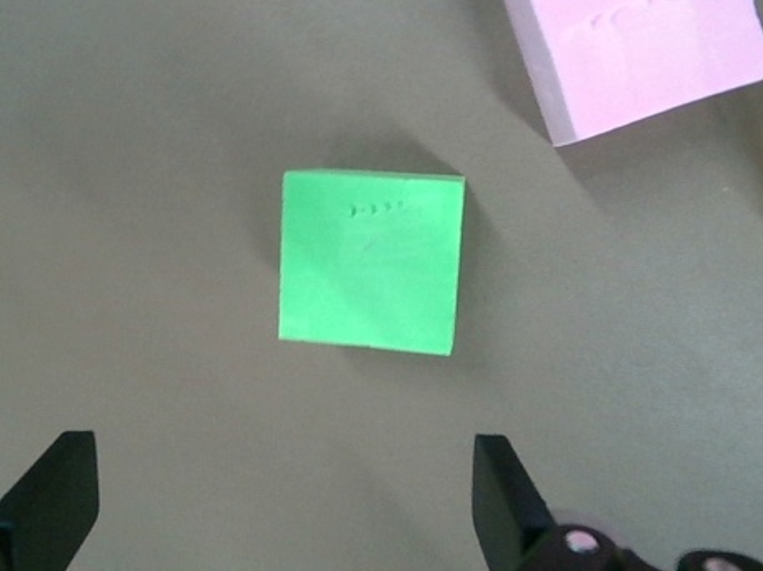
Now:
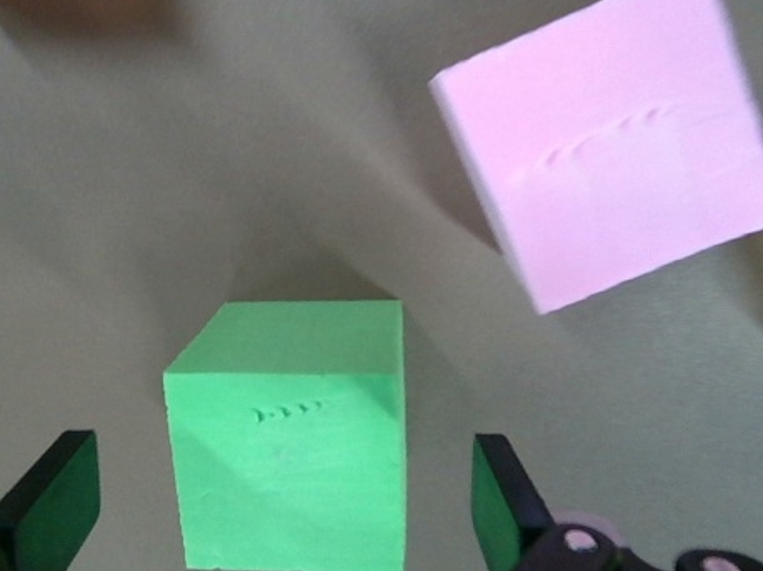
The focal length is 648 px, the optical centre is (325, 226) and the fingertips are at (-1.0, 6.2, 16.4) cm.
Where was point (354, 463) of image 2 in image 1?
[421, 255]
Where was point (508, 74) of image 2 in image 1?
out of view
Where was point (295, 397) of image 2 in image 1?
[383, 196]
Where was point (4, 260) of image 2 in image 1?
[157, 122]
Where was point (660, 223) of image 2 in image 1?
[674, 73]
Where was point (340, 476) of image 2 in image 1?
[409, 266]
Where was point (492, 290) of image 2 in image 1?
[538, 172]
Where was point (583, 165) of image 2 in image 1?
[619, 27]
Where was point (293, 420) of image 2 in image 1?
[378, 216]
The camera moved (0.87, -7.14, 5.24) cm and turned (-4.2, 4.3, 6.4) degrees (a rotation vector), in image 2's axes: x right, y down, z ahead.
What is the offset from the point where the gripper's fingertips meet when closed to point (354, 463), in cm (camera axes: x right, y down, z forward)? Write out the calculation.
Same point in image 1: (421, 255)
Lens distortion: small
Without the rotation = (421, 255) rotated by (4.2, -4.3, -6.4) degrees = (372, 199)
Parallax in y = 199 - 463 = -264 px
Pixels from centre = 199 - 226 = -27 px
Depth = (focal length * move down - pixels from centre * move ahead) / parallax = (648 * (-7.14) - (-27) * 5.24) / (-264) = (-4626.72 - (-141.48)) / (-264) = -4485.24 / (-264) = 17.0 cm
Right of the camera = (x - centre x) * depth / focal length = (354 - 325) * 17.0 / 648 = 0.8 cm
Down from the camera = (y - centre y) * depth / focal length = (463 - 226) * 17.0 / 648 = 6.2 cm
Offset = (right, down, depth) - fingertips = (0.8, 6.2, 17.0) - (-1.0, 6.2, 16.4) = (1.8, 0.0, 0.6) cm
Between the fingers? maybe
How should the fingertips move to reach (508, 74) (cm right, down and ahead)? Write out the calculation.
Same point in image 1: out of view, so can't triangulate
Depth: about 14.5 cm
Right of the camera = (x - centre x) * depth / focal length = (508 - 325) * 14.5 / 648 = 4.1 cm
Down from the camera = (y - centre y) * depth / focal length = (74 - 226) * 14.5 / 648 = -3.4 cm
Offset = (right, down, depth) - fingertips = (4.1, -3.4, 14.5) - (-1.0, 6.2, 16.4) = (5.1, -9.6, -1.9) cm
Between the fingers? no
